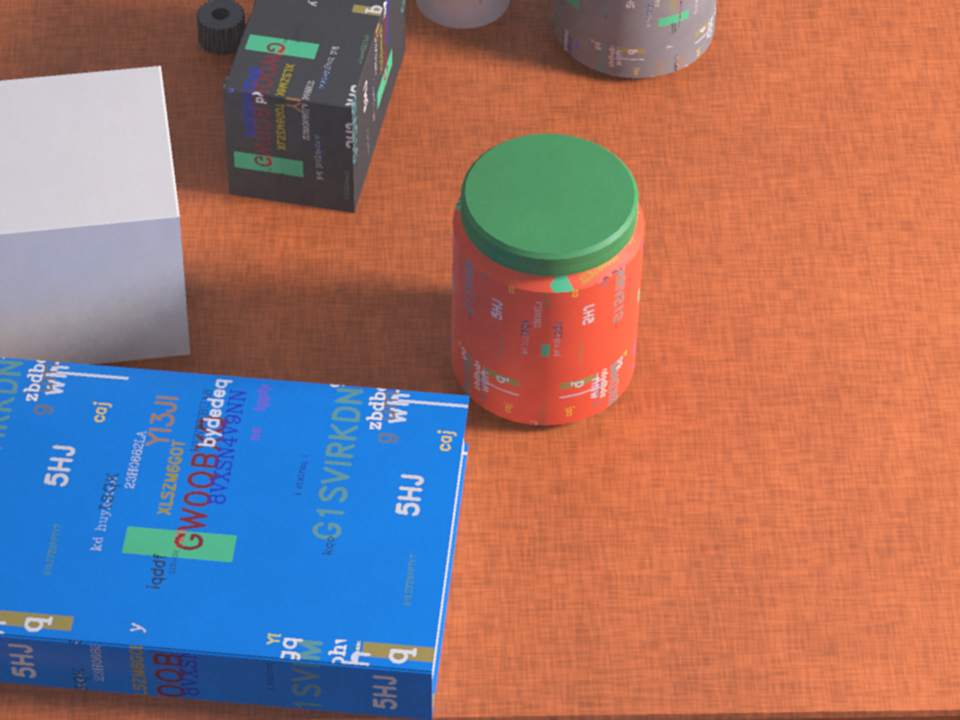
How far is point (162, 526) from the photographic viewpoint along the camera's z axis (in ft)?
4.884

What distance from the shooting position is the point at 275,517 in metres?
1.493

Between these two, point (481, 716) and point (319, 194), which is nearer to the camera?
point (481, 716)

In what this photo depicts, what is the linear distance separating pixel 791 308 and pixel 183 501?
12.97 inches

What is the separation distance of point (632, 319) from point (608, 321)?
26 mm

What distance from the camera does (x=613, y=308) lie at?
1527 millimetres

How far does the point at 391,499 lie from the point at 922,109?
40.4cm

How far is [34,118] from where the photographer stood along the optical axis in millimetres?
1576

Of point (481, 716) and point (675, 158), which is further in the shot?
point (675, 158)

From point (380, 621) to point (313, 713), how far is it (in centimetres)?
5.2

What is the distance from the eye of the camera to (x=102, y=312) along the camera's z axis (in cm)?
157.4

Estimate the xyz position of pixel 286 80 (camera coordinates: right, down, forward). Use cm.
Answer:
(-9.5, -13.8, 162.8)

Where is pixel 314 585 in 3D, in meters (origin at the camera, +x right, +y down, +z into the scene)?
(-0.073, 0.100, 1.467)

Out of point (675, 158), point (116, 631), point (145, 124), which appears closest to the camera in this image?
point (116, 631)

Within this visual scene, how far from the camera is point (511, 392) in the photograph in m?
1.557

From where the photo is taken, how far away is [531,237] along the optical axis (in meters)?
1.497

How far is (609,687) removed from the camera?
1475mm
